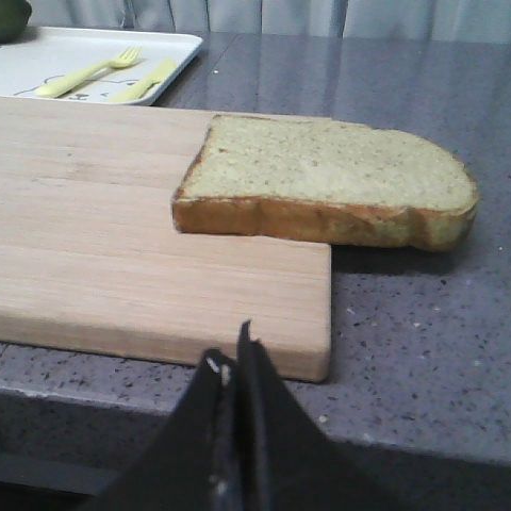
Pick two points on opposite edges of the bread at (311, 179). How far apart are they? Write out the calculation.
Actual span ~ 13.9 cm
Edges: (189, 170), (477, 192)
Span in the image = sqrt((477 - 189)**2 + (192 - 170)**2) = 289 px
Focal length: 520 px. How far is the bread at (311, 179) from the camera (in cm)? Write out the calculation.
Distance = focal length * actual span / span in the image = 520 * 13.9 / 289 = 25.0 cm
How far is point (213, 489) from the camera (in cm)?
6.6
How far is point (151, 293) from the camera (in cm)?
20.7
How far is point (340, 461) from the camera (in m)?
0.071
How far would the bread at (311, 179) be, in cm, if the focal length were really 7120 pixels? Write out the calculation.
Distance = focal length * actual span / span in the image = 7120 * 13.9 / 289 = 342.4 cm
